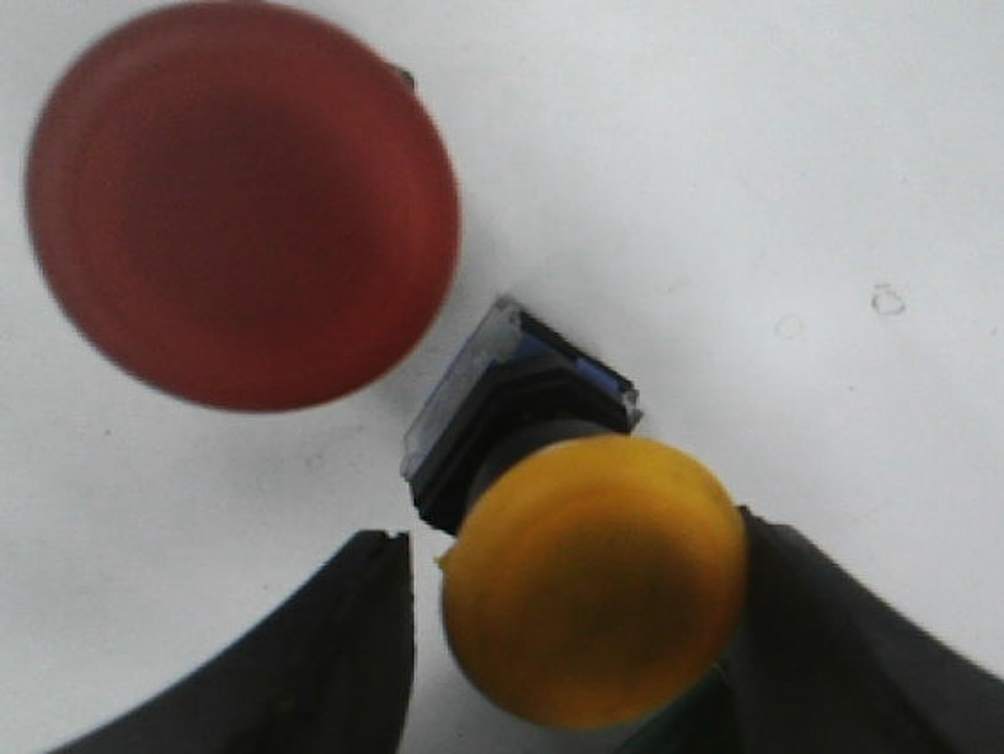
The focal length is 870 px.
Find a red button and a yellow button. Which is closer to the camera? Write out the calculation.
Red button: at (242, 196), depth: about 8.0 cm
Yellow button: at (594, 587), depth: about 10.4 cm
Compare the depths: 8.0 < 10.4
Closer: red button
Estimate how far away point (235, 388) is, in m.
0.086
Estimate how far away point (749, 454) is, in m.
0.194
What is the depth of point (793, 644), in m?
0.100
